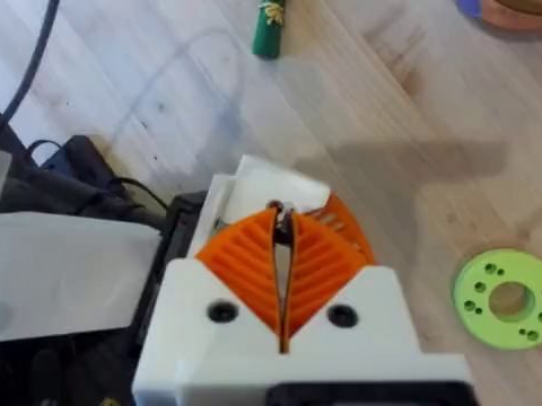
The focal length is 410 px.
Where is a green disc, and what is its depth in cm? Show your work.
Pixel: (515, 332)
Edges: (510, 249), (510, 349)
Apparent span = 349 - 249 = 100 px
Real span ≈ 8.8 cm
Depth = focal length · real span / apparent span = 410 · 8.8 / 100 = 36.1 cm
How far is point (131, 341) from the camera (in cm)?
23.0
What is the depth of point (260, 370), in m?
0.094
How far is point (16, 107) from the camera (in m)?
0.292
